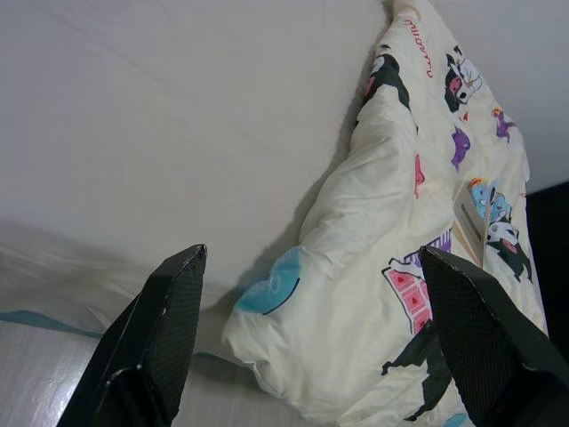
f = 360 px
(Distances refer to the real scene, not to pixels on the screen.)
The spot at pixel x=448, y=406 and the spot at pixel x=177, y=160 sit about 52.9 cm from each other.
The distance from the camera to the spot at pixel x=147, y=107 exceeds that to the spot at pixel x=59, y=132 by 5.7 cm.
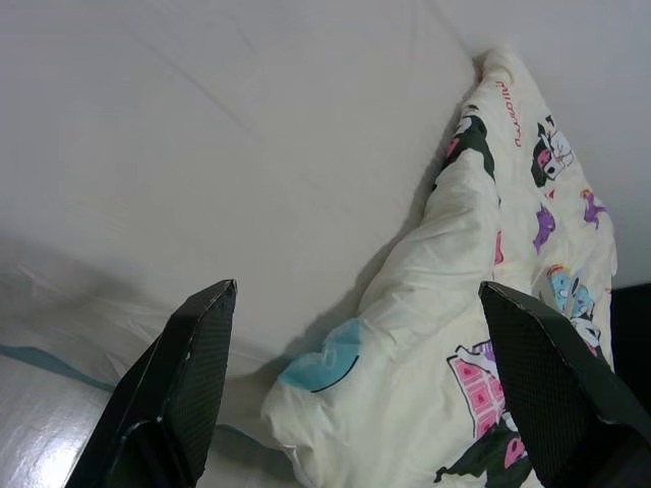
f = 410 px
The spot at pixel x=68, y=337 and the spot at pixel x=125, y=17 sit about 31.0 cm from each other.
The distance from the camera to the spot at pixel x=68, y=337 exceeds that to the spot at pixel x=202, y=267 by 6.1 cm.
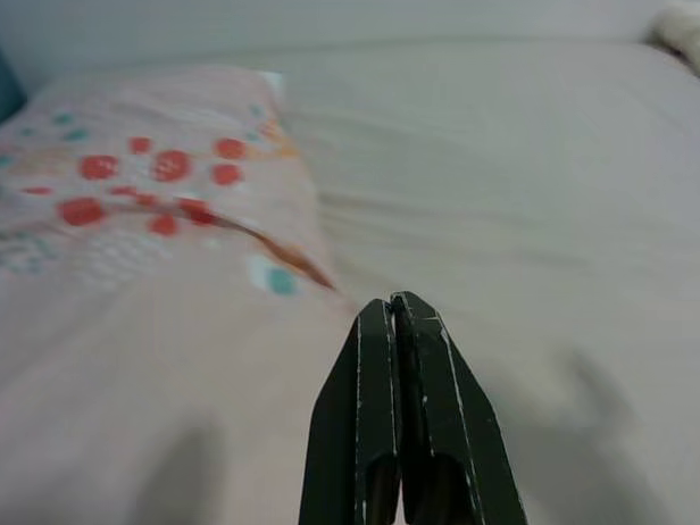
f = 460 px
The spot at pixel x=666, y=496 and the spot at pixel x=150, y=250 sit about 42.0 cm from each other.
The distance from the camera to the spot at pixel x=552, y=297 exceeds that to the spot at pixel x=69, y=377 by 19.5 cm.
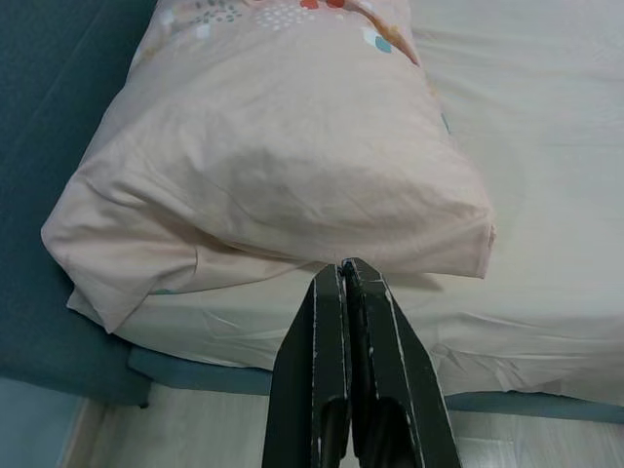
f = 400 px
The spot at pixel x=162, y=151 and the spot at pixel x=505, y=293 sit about 33.9 cm from each other.
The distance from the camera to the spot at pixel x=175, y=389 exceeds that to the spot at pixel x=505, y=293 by 42.1 cm.
